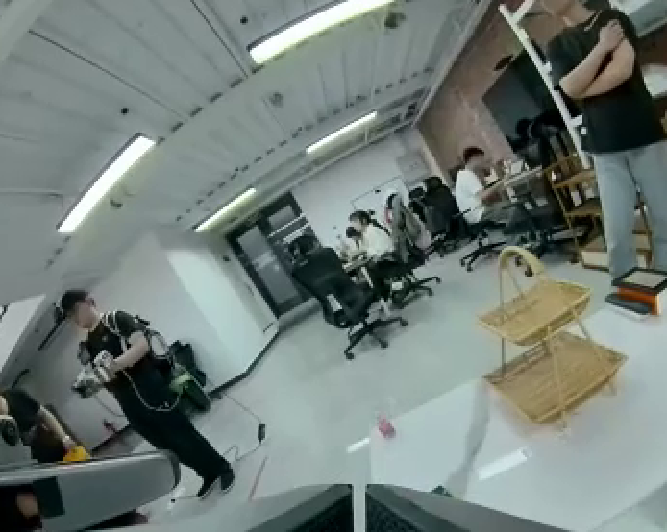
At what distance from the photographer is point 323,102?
4.116 m

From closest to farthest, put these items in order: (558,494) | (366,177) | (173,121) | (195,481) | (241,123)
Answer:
(558,494)
(195,481)
(173,121)
(241,123)
(366,177)

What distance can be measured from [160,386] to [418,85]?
5.307 m

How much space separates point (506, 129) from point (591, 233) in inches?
56.92

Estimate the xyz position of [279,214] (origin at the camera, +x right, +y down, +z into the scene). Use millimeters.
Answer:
(-965, -947, 5371)

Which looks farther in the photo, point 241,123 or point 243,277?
point 243,277

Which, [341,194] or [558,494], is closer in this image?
[558,494]

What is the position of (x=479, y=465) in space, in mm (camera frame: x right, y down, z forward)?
(282, 372, 425)

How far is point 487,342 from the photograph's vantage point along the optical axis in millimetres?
1598

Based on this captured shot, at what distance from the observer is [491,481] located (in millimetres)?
379

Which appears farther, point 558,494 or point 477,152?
point 477,152

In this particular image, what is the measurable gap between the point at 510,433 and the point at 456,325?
66.60 inches

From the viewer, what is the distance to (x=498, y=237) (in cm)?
356.3

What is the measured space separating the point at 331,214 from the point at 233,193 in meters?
1.697

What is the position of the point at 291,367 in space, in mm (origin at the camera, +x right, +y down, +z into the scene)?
(-532, 1213, 3362)

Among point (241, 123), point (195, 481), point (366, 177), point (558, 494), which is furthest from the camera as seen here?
point (366, 177)

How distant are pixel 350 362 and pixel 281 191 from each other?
373.2cm

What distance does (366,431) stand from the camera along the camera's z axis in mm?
1405

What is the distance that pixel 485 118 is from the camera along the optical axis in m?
3.598

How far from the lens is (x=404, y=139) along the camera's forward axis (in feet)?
17.385

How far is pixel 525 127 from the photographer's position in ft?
7.975

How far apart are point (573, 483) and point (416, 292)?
10.712 ft

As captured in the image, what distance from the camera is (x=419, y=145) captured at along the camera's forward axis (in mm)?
5287
